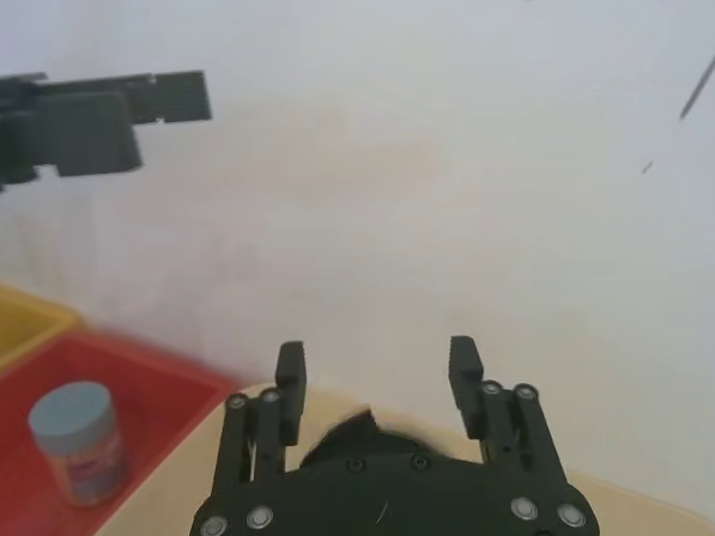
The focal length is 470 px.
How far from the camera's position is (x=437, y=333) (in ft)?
1.029

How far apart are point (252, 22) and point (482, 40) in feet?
0.425

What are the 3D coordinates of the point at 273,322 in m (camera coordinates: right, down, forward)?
(-0.065, 0.042, 0.366)

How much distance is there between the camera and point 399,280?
308 millimetres

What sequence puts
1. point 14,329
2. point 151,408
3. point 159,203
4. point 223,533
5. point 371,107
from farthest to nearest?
point 14,329, point 151,408, point 159,203, point 371,107, point 223,533

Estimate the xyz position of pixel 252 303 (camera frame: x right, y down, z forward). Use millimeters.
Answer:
(-82, 27, 366)

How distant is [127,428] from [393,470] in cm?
36.7

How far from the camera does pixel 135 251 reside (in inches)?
15.33

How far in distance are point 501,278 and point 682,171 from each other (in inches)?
4.11

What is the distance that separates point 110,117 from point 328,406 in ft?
0.903

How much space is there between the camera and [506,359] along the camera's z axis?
0.993 feet

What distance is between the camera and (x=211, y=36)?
279 mm

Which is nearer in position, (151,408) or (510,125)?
(510,125)

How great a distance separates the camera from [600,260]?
25.4 cm

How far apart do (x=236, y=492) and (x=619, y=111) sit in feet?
0.745

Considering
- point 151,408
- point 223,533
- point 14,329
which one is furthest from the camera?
point 14,329

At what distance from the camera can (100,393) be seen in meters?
0.335

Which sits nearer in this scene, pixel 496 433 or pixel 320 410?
pixel 496 433

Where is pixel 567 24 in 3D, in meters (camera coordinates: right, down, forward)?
(0.095, -0.111, 0.212)

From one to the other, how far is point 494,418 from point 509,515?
4.5cm

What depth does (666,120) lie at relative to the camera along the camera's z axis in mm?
215

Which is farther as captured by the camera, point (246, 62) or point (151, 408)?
point (151, 408)

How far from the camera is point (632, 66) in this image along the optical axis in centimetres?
21.1
